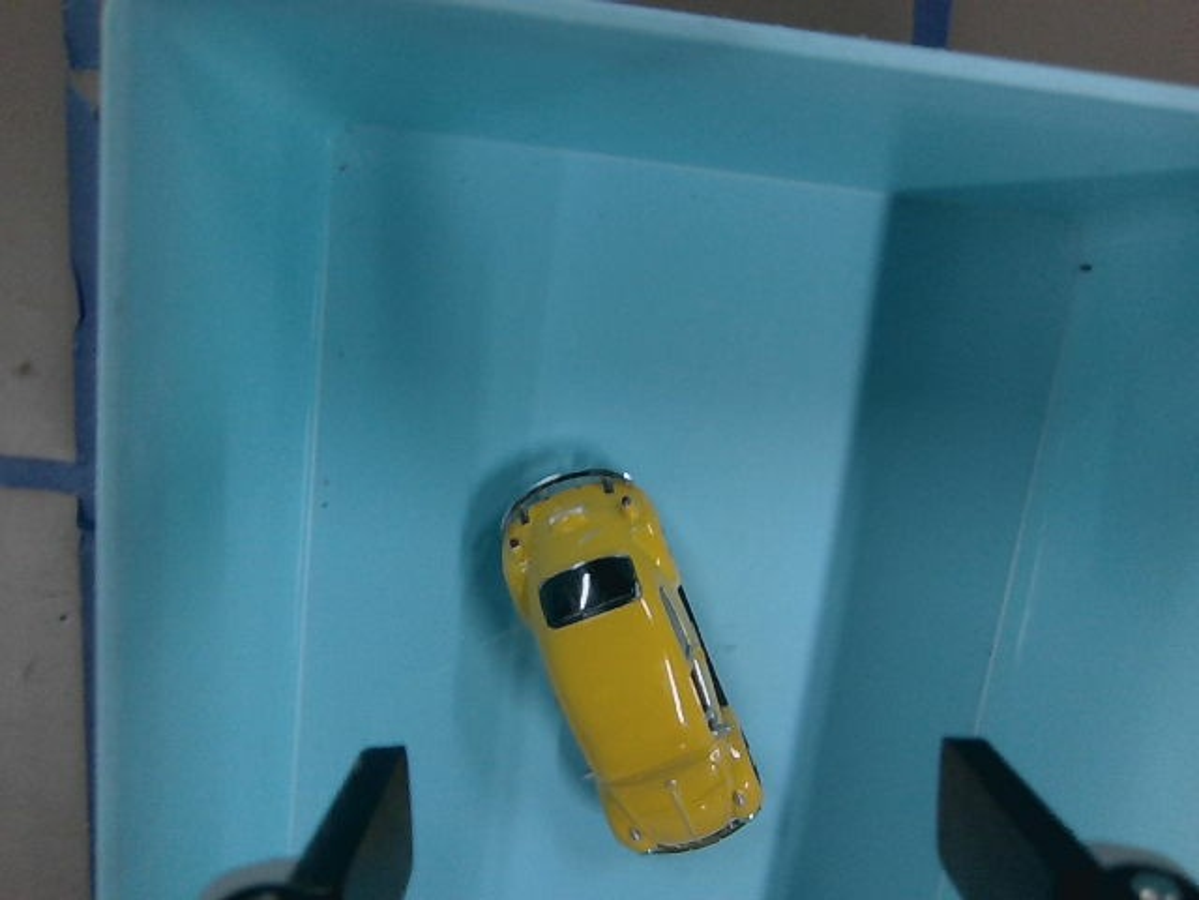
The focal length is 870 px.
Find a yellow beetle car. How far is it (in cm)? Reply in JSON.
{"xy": [589, 567], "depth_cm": 23.8}
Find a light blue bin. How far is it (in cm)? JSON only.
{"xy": [864, 295], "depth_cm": 25.8}
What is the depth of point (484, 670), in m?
0.278
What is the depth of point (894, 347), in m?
0.261
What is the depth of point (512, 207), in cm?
25.1
